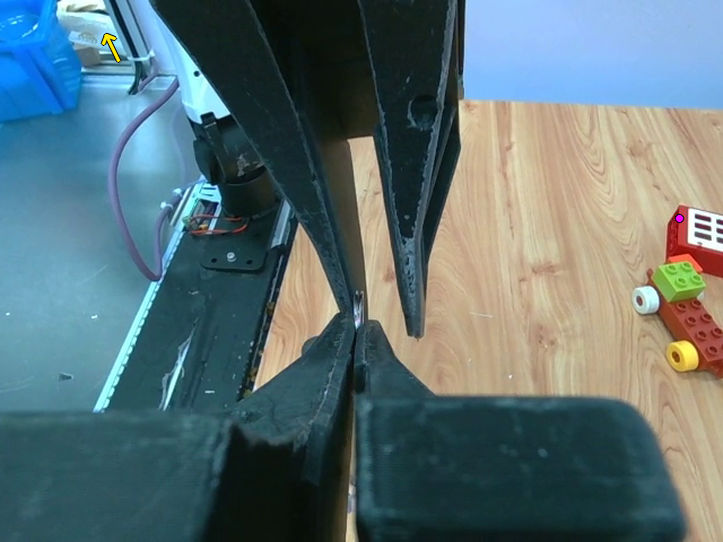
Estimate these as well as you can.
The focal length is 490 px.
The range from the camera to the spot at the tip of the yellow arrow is 82 cm.
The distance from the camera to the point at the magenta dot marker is 52 cm.
